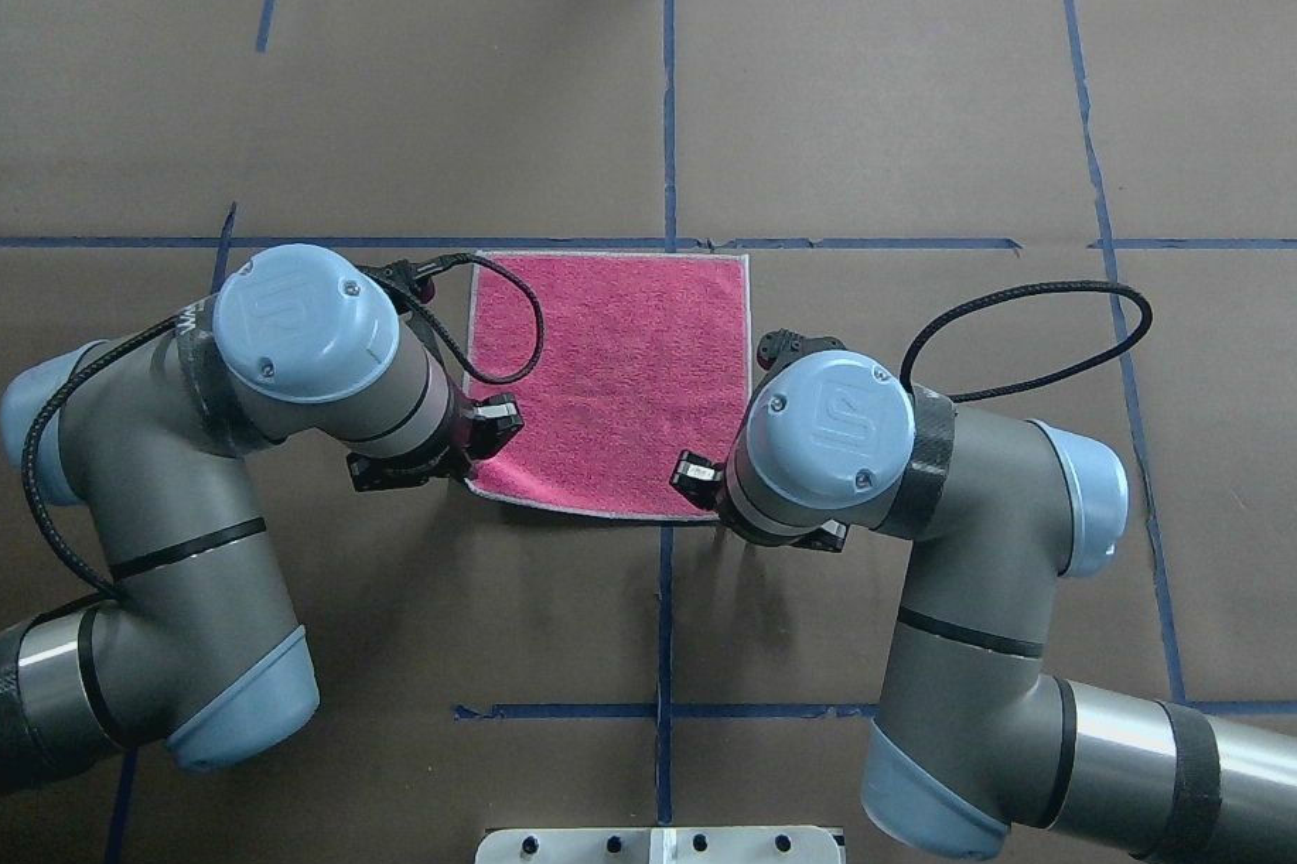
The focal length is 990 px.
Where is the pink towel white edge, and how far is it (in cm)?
(647, 359), 85.3 cm
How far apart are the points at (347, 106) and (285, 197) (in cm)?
11.0
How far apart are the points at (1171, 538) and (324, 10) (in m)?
0.916
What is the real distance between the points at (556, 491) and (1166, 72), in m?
0.716
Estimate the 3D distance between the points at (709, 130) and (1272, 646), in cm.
64.6
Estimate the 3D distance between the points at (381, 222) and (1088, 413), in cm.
64.7
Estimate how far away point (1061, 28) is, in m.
0.985
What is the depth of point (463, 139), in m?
0.934
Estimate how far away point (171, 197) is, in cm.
90.7
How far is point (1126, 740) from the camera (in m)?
0.479
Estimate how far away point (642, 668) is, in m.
0.765
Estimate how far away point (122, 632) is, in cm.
47.9
